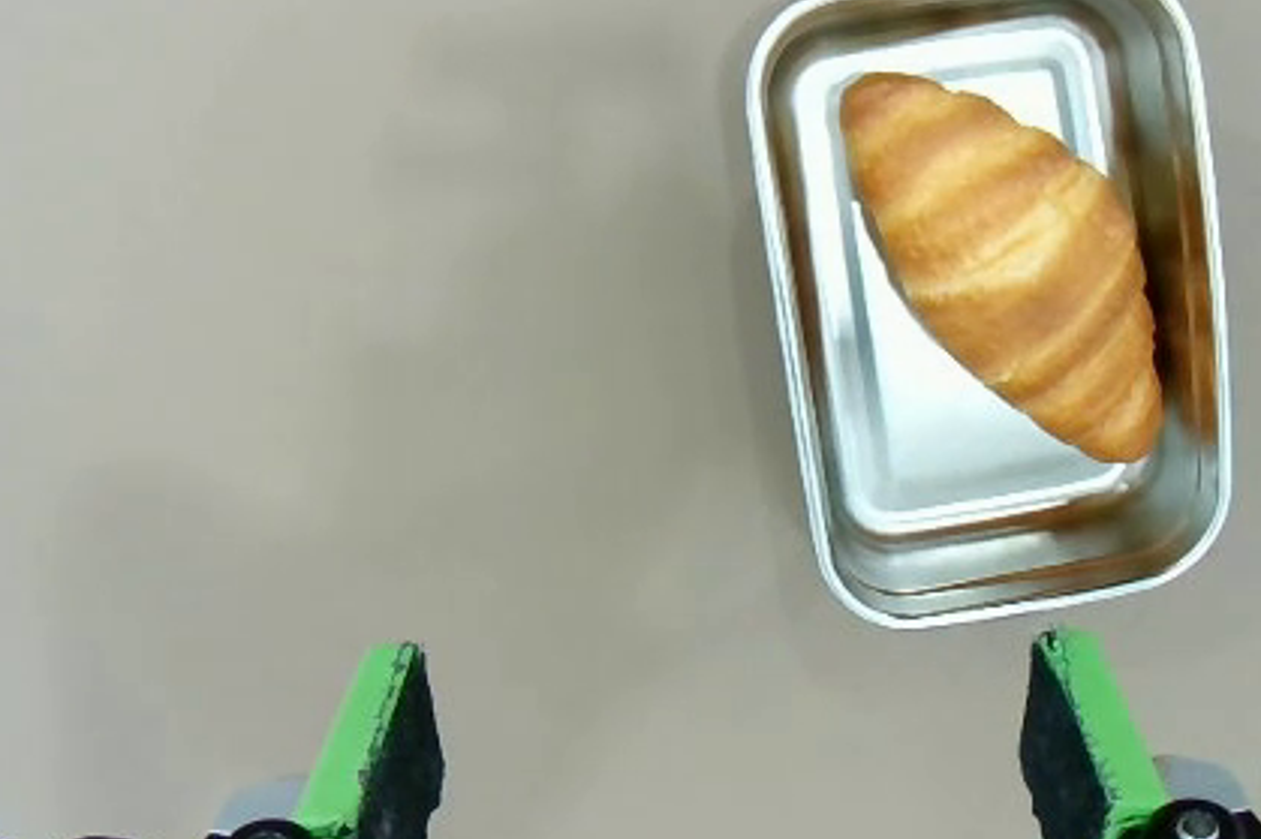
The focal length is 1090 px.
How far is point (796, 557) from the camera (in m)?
0.369
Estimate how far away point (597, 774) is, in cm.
39.3
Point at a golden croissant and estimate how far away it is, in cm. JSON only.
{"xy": [1006, 242], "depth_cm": 29.2}
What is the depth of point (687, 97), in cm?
33.8
